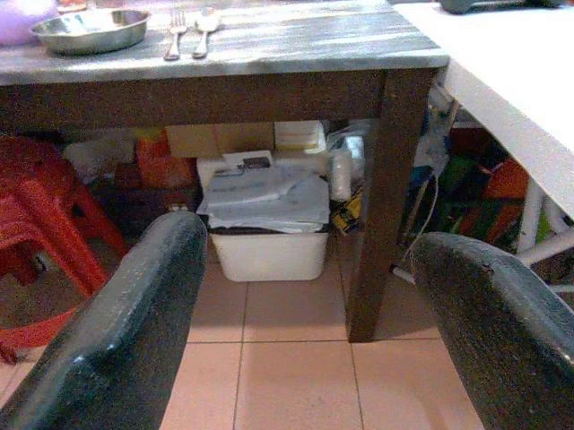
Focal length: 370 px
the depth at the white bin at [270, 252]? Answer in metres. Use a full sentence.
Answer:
From the viewpoint of this photo, the white bin at [270, 252] is 0.989 m away.
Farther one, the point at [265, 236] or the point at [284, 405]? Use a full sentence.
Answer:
Between the point at [265, 236] and the point at [284, 405], the more distant from the lens is the point at [265, 236].
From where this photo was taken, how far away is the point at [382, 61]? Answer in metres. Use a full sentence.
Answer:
The camera sees the point at [382, 61] at a depth of 0.432 m.
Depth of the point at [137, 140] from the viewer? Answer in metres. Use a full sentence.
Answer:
Seen from the camera, the point at [137, 140] lies at a depth of 1.066 m.
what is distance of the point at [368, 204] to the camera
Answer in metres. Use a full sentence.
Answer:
In this image, the depth of the point at [368, 204] is roughly 0.615 m.
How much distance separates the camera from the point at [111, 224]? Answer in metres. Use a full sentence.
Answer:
In camera coordinates, the point at [111, 224] has a depth of 1.020 m.
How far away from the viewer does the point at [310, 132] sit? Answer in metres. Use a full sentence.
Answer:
The camera's distance to the point at [310, 132] comes out to 1.062 m.
